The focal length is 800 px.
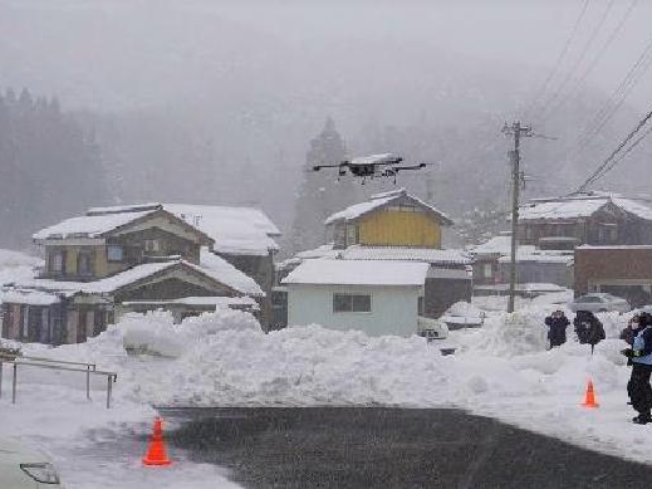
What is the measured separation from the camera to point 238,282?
139 feet

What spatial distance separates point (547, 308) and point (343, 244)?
1345 centimetres

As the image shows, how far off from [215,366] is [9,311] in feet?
85.8

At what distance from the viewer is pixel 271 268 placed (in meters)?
51.0

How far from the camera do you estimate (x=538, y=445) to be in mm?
12628

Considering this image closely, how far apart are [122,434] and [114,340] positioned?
9474 mm

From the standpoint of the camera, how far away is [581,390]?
19099 millimetres

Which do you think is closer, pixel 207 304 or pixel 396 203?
pixel 207 304

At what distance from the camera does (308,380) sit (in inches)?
754

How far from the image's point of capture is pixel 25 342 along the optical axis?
4049cm

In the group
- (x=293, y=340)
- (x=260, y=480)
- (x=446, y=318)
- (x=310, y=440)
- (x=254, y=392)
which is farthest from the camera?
(x=446, y=318)

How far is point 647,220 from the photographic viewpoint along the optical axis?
56.5 metres

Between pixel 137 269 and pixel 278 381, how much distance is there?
2205cm

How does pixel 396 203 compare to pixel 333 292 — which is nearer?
pixel 333 292

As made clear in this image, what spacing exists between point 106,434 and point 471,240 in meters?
64.4

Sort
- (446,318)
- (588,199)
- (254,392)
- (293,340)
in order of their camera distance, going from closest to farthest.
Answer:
(254,392) → (293,340) → (446,318) → (588,199)

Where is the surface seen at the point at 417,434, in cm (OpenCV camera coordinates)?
(157, 325, 1377)

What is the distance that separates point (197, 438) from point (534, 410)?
7.30 metres

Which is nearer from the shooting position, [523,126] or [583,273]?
[523,126]

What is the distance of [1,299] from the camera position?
4160 cm

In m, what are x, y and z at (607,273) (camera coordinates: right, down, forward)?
(16.72, 1.72, 47.40)

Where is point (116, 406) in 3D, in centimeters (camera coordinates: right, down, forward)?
(-402, 311, 1553)

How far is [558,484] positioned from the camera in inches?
390
